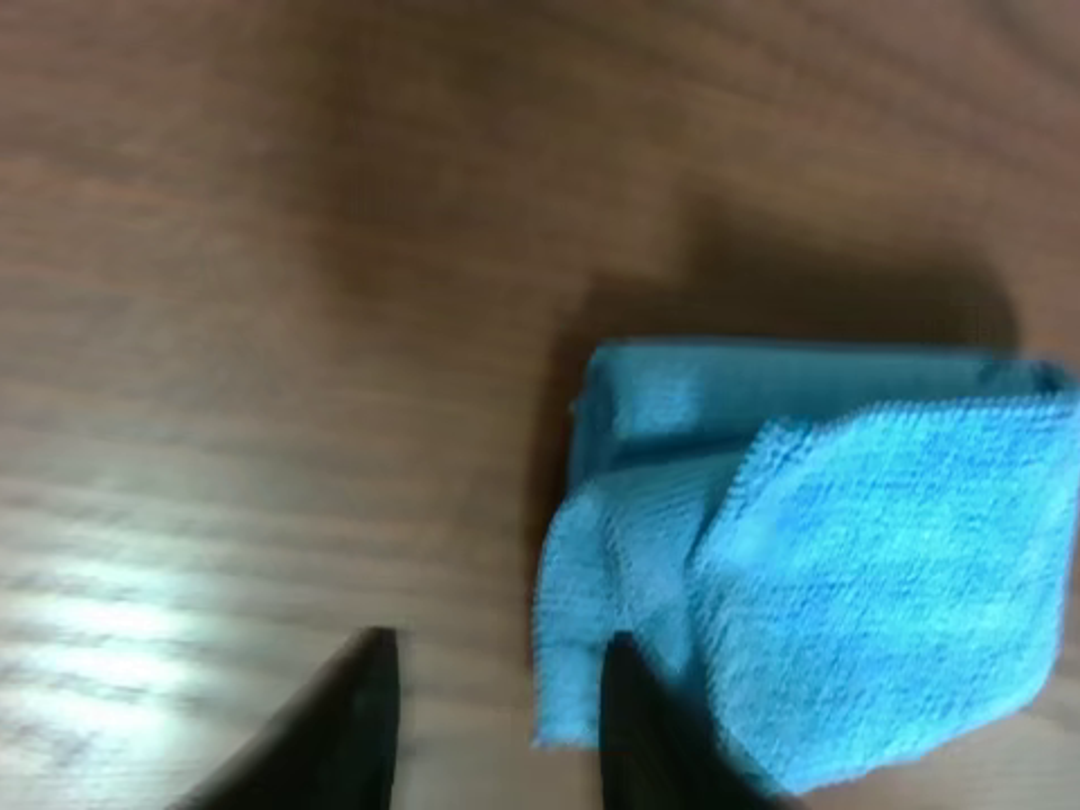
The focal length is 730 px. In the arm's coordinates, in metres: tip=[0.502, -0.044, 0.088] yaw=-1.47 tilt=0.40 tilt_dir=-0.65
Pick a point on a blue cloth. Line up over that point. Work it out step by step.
Blue cloth: at (815, 520)
Spot straight below the gripper: (384, 478)
Gap right in the image ≈ 0.092 m
Gap up in the image ≈ -0.004 m
Image right, in the arm's axes = (cos(yaw), sin(yaw)) = (cos(-1.47), sin(-1.47)) = (0.101, -0.995)
Image up, in the arm's axes = (-sin(yaw), cos(yaw)) = (0.995, 0.101)
Move = gap right · image right + gap up · image up = 0.092 · (0.101, -0.995) + (-0.004) · (0.995, 0.101) = (0.005, -0.092) m
New position = tip + move = (0.502, -0.044) + (0.005, -0.092) = (0.507, -0.136) m
Length of the move = √(0.005² + (-0.092)²) = 0.092 m
Lined up to begin with (within 0.02 m)? 0.092 ≥ 0.02, so no
